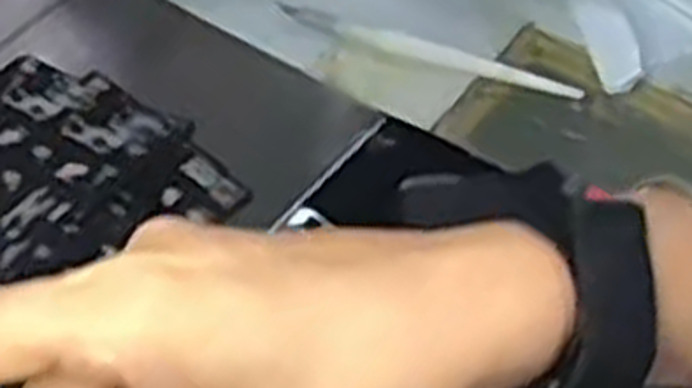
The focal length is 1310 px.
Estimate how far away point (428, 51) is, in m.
0.568
